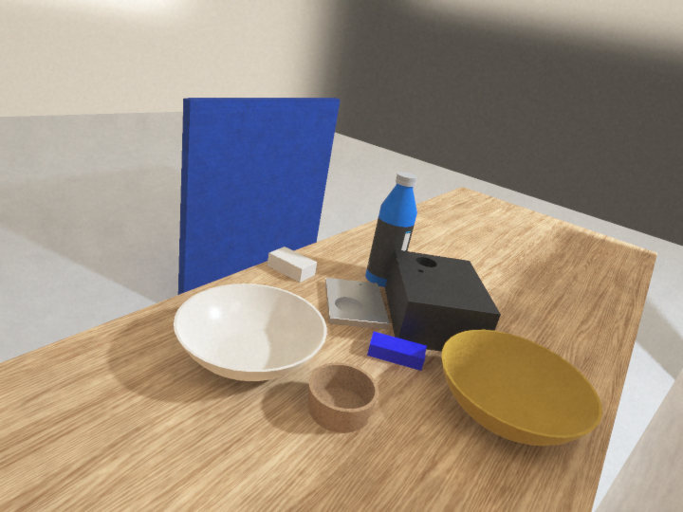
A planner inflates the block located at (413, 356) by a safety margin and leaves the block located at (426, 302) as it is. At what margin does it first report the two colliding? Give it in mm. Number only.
9
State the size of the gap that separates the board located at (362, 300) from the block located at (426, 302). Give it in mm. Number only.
7
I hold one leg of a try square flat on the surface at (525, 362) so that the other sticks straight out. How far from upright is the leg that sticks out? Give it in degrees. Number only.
53
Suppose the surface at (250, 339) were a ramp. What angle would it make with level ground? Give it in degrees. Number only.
0
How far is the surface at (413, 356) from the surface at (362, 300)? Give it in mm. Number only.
138
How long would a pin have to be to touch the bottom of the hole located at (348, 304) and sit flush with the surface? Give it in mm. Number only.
8
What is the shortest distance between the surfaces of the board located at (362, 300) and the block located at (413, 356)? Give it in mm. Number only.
33
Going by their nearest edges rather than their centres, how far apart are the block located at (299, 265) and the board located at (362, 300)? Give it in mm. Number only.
25
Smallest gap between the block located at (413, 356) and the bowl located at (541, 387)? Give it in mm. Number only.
29
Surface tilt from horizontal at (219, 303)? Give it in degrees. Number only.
55
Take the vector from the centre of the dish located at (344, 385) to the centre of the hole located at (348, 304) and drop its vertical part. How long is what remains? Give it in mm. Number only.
194
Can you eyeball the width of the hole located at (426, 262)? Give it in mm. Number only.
32
